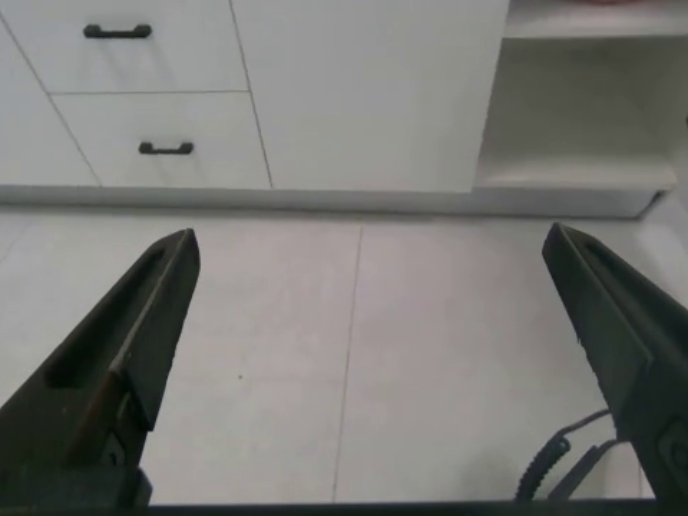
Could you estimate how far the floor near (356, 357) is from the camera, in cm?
83.7 centimeters
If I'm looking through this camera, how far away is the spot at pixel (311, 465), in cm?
72.0 centimeters
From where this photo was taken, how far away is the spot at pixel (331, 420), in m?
0.764 meters
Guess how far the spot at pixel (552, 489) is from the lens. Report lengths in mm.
672 millimeters
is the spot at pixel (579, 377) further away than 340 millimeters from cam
yes
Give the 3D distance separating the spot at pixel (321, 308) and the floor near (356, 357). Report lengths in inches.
4.9 inches
